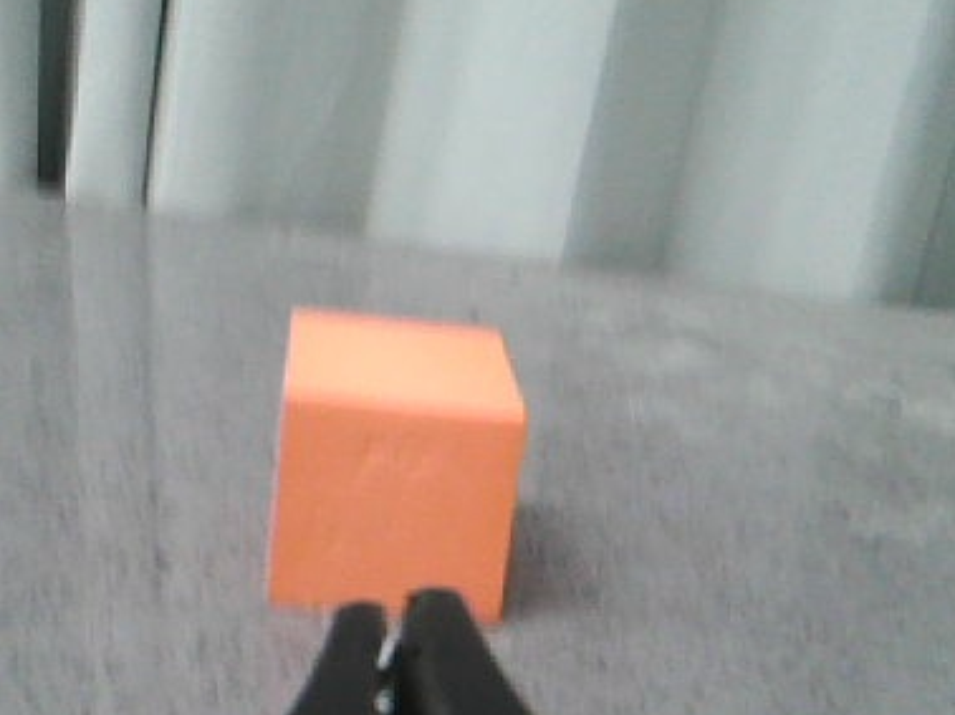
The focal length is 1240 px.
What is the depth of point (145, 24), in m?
0.65
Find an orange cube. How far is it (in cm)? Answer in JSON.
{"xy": [405, 410], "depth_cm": 30.6}
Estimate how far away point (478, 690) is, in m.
0.09
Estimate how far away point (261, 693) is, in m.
0.29
